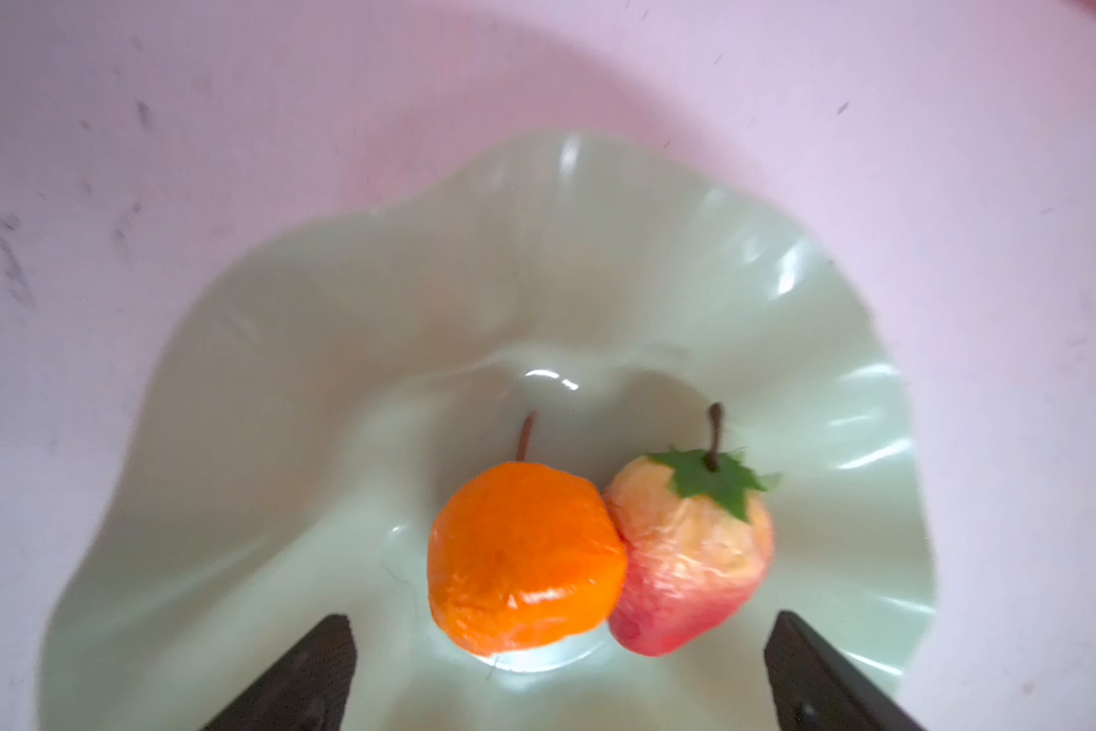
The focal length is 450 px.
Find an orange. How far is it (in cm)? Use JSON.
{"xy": [526, 554], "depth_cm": 11.8}
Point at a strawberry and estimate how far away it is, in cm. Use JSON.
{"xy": [685, 499], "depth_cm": 14.0}
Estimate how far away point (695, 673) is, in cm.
18.2
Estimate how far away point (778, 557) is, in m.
0.180
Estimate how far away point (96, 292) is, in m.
0.127
